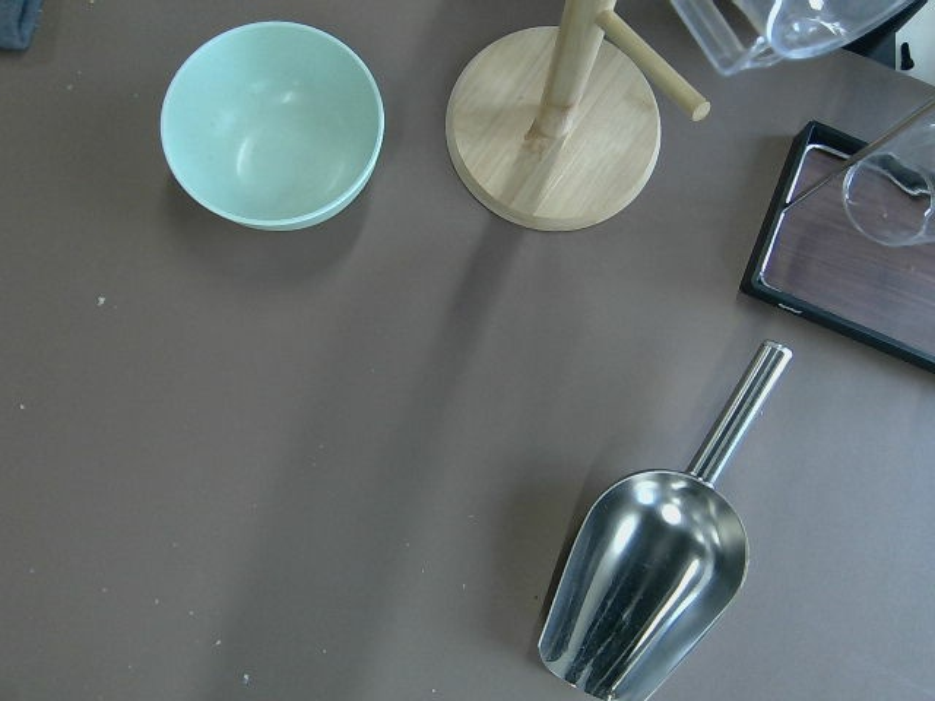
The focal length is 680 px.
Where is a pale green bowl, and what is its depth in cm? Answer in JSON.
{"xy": [271, 124], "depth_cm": 45.4}
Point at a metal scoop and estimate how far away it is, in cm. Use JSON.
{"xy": [658, 558], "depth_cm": 40.3}
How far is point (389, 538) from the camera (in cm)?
42.4
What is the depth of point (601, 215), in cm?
45.9
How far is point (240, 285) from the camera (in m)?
0.448
